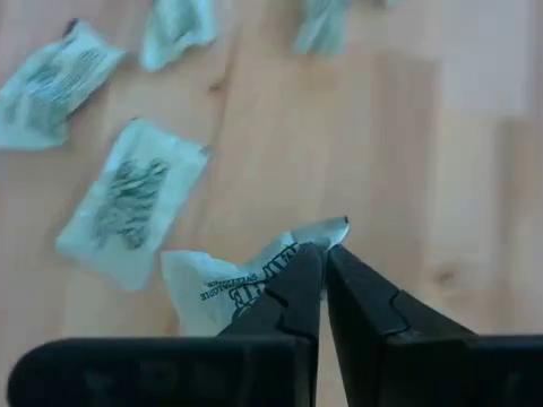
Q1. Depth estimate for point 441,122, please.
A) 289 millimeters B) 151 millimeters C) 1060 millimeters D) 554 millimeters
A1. B

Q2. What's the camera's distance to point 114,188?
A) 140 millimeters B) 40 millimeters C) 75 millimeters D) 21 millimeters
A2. A

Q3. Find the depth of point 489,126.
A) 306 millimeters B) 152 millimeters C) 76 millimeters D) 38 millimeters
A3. B

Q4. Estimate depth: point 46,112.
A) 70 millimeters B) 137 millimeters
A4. B

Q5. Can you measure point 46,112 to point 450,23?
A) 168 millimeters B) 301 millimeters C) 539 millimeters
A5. A

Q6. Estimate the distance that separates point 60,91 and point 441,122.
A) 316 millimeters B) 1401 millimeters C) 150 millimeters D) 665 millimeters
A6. C

